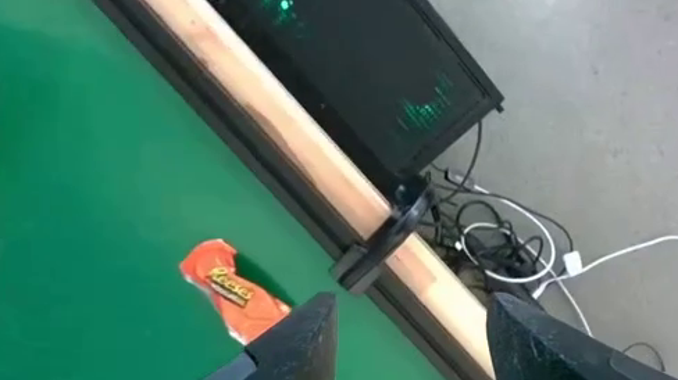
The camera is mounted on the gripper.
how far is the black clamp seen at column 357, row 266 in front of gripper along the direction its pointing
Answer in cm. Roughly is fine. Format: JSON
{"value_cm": 15}
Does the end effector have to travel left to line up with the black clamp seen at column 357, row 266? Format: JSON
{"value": true}
